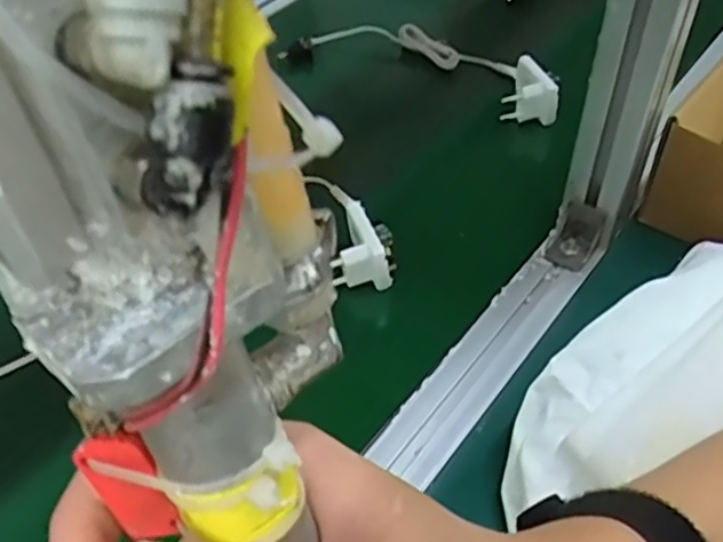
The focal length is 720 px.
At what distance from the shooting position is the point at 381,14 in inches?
40.86

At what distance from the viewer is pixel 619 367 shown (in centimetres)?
38.8

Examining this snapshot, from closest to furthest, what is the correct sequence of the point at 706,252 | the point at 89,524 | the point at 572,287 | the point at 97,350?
the point at 97,350 < the point at 89,524 < the point at 706,252 < the point at 572,287

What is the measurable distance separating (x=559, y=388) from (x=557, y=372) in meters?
0.012

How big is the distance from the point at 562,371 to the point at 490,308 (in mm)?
103

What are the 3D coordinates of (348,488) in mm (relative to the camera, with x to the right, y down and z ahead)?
(-3, 53, 175)

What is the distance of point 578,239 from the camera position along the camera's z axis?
520mm

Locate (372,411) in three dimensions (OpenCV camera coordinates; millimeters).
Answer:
(13, 171, 880)

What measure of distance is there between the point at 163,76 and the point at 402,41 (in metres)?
0.711

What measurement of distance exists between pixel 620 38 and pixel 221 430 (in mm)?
377

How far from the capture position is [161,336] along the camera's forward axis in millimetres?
114

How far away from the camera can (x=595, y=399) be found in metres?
0.377

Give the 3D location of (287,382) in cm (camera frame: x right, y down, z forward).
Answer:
(-1.5, 2.3, 15.0)

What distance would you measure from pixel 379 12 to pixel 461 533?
0.959m

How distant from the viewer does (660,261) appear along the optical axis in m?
0.544

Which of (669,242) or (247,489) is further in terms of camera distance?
(669,242)

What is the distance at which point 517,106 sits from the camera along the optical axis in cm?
63.9

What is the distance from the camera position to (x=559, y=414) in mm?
377

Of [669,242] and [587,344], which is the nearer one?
[587,344]

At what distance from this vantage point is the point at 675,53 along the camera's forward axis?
1.390 feet

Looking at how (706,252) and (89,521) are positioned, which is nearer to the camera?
(89,521)

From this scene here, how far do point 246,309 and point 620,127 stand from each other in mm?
402

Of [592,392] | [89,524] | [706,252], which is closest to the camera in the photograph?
[89,524]
